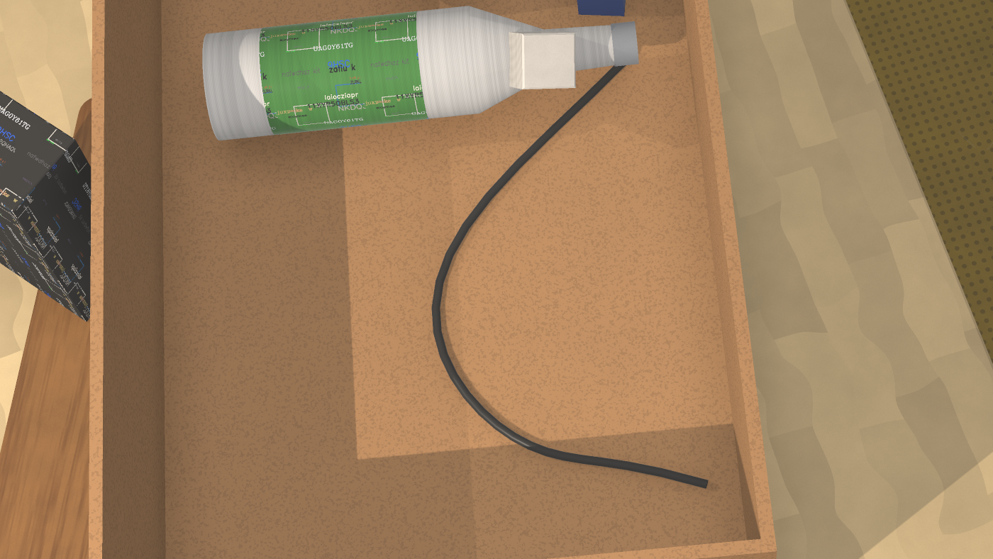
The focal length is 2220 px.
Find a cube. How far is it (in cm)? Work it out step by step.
Location: (542, 59)
Opposite edges: (509, 60), (575, 59)
Apparent span = √((575 − 509)² + (60 − 59)²) = 66 px
Real span ≈ 4.5 cm
Depth = focal length × real span / apparent span = 2220 × 4.5 / 66 = 151.4 cm
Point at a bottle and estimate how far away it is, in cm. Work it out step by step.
Location: (376, 69)
Opposite edges: (204, 87), (636, 42)
Apparent span = √((636 − 204)² + (87 − 42)²) = 434 px
Real span ≈ 30.2 cm
Depth = focal length × real span / apparent span = 2220 × 30.2 / 434 = 154.5 cm
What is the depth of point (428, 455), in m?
1.489
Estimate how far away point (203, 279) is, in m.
1.557
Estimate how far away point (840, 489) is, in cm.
145.8
